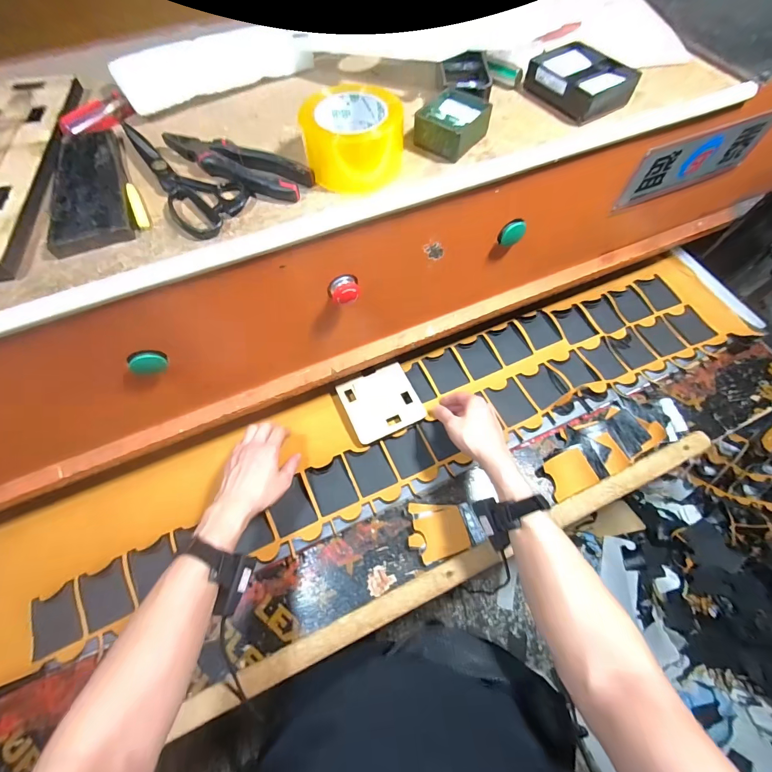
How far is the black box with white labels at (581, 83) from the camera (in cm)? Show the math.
Opposite edges: (530, 60), (624, 105)
Actual size across the line of sight ≈ 13.7 cm
Size in the image = √((624 - 530)² + (105 - 60)²) = 104 px
Focal length ≈ 370 px
Distance from the camera = focal length × actual size / size in the image = 370 × 13.7 / 104 = 48.7 cm
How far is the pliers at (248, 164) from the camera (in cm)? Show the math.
Opposite edges: (163, 141), (314, 184)
Actual size across the line of sight ≈ 18.1 cm
Size in the image = √((314 - 163)² + (184 - 141)²) = 157 px
Distance from the camera = focal length × actual size / size in the image = 370 × 18.1 / 157 = 42.7 cm
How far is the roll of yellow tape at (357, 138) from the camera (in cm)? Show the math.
Opposite edges: (349, 83), (349, 194)
Actual size across the line of sight ≈ 12.9 cm
Size in the image = 194 - 83 = 111 px
Distance from the camera = focal length × actual size / size in the image = 370 × 12.9 / 111 = 43.0 cm
